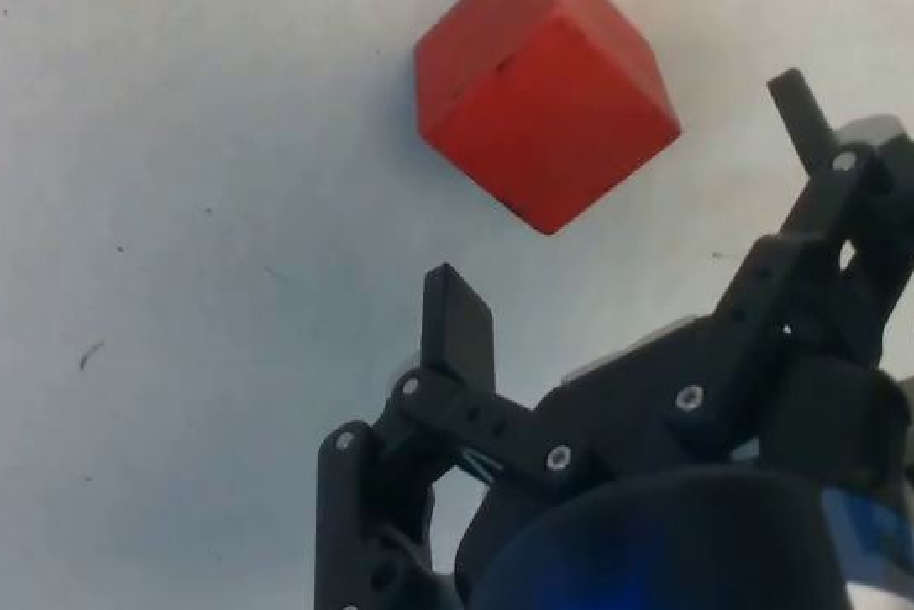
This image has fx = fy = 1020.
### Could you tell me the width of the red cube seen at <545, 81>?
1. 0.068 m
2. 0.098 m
1

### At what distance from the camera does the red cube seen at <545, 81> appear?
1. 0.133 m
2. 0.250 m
2

